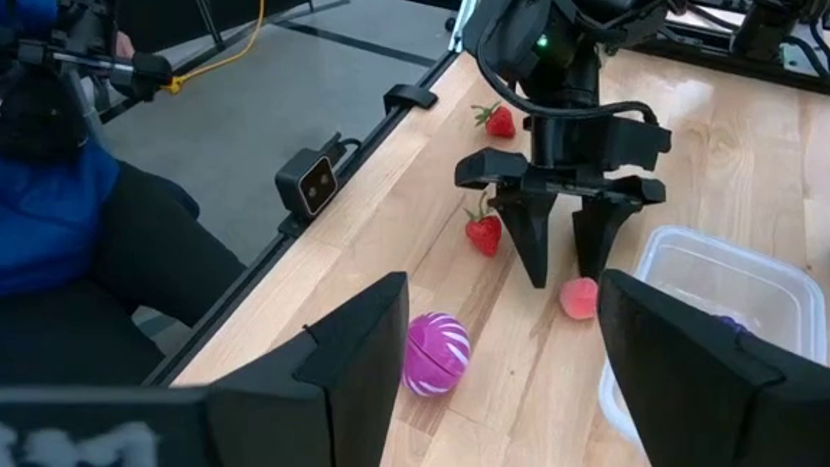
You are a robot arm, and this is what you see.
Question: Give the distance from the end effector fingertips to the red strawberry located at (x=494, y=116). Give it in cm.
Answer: 40.9 cm

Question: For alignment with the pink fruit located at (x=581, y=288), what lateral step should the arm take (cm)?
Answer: right by 8.7 cm

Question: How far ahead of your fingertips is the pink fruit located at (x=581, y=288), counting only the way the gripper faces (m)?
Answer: 0.225 m

